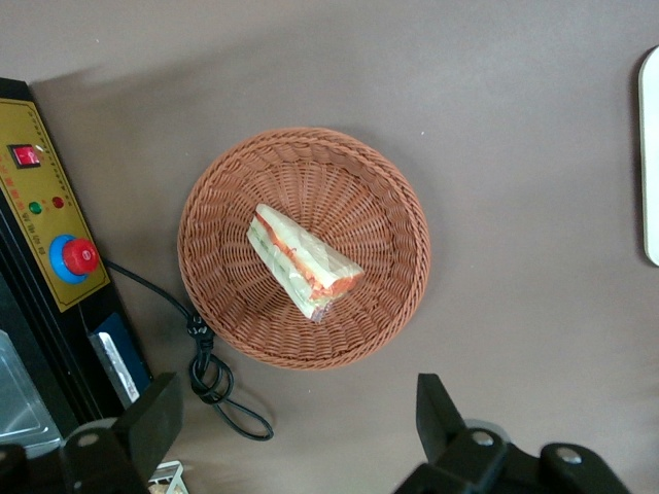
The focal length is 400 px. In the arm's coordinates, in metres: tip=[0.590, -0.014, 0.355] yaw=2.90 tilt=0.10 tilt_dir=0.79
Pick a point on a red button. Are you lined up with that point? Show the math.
Red button: pixel (81, 256)
Where the gripper would land: (335, 225)
Offset right in the image ≈ -0.300 m
Offset up in the image ≈ -0.030 m
Image right, in the arm's axes = (cos(yaw), sin(yaw)) = (cos(2.90), sin(2.90)) = (-0.971, 0.239)
Image up, in the arm's axes = (-sin(yaw), cos(yaw)) = (-0.239, -0.971)
Move = offset right * image right + offset up * image up = -0.300 * (-0.971, 0.239) + (-0.030) * (-0.239, -0.971) = (0.298, -0.043) m
Goal = tip + move = (0.590, -0.014) + (0.298, -0.043) = (0.888, -0.057) m
Distance to move = sqrt(0.298^2 + (-0.043)^2) = 0.301 m
Lined up (within 0.02 m)? 0.301 >= 0.02, so no
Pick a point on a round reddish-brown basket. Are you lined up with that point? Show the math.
Round reddish-brown basket: pixel (221, 196)
Where the gripper would land: (335, 225)
Offset right in the image ≈ -0.134 m
Offset up in the image ≈ 0.038 m
Image right, in the arm's axes = (cos(yaw), sin(yaw)) = (cos(2.90), sin(2.90)) = (-0.971, 0.239)
Image up, in the arm's axes = (-sin(yaw), cos(yaw)) = (-0.239, -0.971)
Move = offset right * image right + offset up * image up = -0.134 * (-0.971, 0.239) + 0.038 * (-0.239, -0.971) = (0.121, -0.069) m
Goal = tip + move = (0.590, -0.014) + (0.121, -0.069) = (0.711, -0.083) m
Distance to move = sqrt(0.121^2 + (-0.069)^2) = 0.139 m
Lined up (within 0.02 m)? 0.139 >= 0.02, so no
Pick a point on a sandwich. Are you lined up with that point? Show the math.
Sandwich: pixel (302, 258)
Where the gripper would land: (335, 225)
Offset right in the image ≈ -0.031 m
Offset up in the image ≈ -0.019 m
Image right, in the arm's axes = (cos(yaw), sin(yaw)) = (cos(2.90), sin(2.90)) = (-0.971, 0.239)
Image up, in the arm's axes = (-sin(yaw), cos(yaw)) = (-0.239, -0.971)
Move = offset right * image right + offset up * image up = -0.031 * (-0.971, 0.239) + (-0.019) * (-0.239, -0.971) = (0.035, 0.011) m
Goal = tip + move = (0.590, -0.014) + (0.035, 0.011) = (0.625, -0.003) m
Distance to move = sqrt(0.035^2 + 0.011^2) = 0.037 m
Lined up (within 0.02 m)? 0.037 >= 0.02, so no
